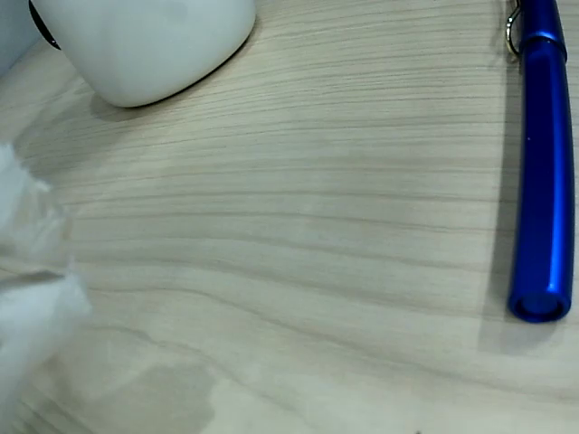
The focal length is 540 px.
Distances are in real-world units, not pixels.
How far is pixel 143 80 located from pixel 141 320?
0.10 meters

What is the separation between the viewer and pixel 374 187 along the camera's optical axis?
12.3 centimetres

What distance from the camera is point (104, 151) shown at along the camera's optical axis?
0.20m

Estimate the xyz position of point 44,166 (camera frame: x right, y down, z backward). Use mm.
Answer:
(-123, -29, -214)

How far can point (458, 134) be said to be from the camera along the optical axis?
12.5 centimetres

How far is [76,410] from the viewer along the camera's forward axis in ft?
0.36

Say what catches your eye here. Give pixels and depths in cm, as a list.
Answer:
- pen [543, 164]: 9.3 cm

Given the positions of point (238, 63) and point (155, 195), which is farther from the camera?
point (238, 63)

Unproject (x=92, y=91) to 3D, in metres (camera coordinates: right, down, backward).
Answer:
(-0.117, -0.073, -0.253)

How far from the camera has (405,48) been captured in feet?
0.53

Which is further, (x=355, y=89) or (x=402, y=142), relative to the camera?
(x=355, y=89)

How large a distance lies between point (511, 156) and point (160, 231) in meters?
0.09

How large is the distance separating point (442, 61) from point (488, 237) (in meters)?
0.07

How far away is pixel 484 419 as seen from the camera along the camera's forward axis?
7.8cm

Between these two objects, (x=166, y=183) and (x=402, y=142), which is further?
(x=166, y=183)

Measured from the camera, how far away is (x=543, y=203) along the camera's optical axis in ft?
0.29

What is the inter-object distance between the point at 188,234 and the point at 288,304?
42 mm

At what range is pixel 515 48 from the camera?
135mm
